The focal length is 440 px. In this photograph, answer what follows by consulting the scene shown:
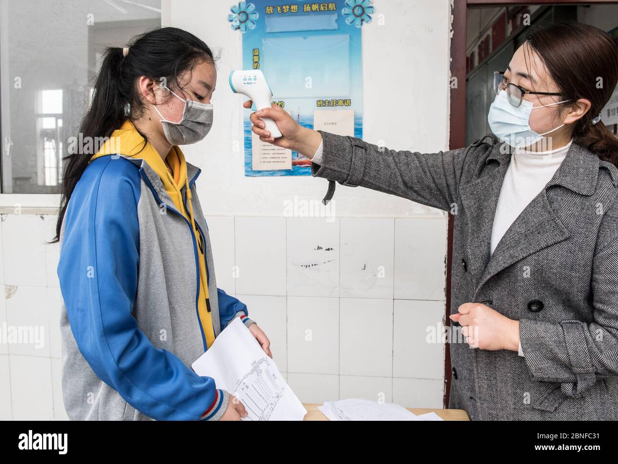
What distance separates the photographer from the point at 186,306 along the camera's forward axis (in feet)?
3.61

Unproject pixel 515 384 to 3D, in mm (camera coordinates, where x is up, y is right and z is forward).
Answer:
(-376, 511, 1096)

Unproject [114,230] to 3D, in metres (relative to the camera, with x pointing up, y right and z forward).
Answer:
(0.00, -0.40, 0.91)

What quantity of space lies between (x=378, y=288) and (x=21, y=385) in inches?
81.0

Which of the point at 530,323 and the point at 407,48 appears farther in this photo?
the point at 407,48

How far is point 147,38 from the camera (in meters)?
1.14

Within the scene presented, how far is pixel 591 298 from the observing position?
1.04 metres

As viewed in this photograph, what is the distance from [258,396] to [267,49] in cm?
162

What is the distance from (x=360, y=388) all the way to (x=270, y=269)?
0.73m

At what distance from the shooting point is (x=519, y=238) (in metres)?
1.07

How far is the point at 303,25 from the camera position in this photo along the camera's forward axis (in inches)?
81.9

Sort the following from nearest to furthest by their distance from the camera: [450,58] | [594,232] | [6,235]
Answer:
[594,232] → [450,58] → [6,235]

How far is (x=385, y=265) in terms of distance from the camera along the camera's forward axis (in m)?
2.13

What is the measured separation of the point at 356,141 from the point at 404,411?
0.79m

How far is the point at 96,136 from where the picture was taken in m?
1.11

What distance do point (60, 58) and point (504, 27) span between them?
311 centimetres

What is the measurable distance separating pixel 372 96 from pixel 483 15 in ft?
9.11

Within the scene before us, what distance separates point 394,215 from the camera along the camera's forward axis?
6.95ft

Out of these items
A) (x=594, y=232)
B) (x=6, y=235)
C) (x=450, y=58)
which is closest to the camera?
(x=594, y=232)

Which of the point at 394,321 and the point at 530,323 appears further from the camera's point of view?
the point at 394,321

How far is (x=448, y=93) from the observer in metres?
2.04

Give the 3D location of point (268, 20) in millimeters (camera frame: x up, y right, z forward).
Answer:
(994, -190, 2092)

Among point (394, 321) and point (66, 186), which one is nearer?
point (66, 186)
